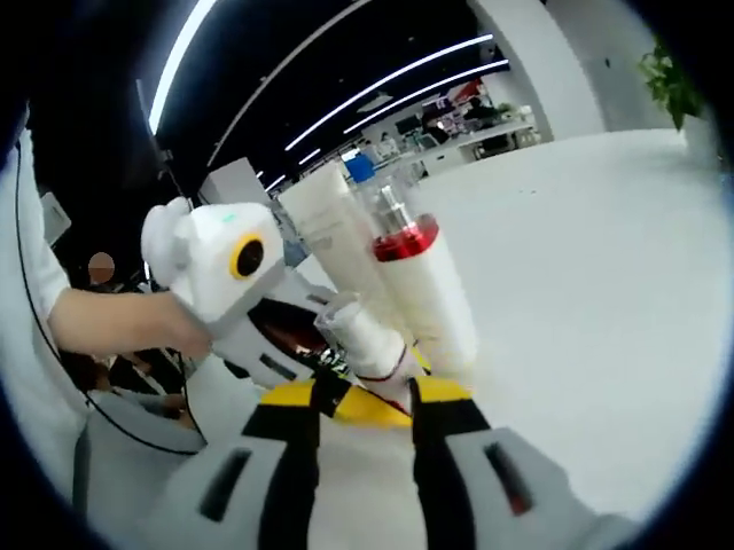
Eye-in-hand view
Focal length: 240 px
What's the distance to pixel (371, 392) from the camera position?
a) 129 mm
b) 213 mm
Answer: a)
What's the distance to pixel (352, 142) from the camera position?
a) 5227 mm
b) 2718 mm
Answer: a)
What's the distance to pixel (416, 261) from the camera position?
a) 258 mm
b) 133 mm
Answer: b)
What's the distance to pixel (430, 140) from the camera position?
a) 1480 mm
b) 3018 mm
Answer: b)
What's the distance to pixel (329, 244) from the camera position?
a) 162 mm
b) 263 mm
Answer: a)
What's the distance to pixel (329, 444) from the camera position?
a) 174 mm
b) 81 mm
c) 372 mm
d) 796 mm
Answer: a)
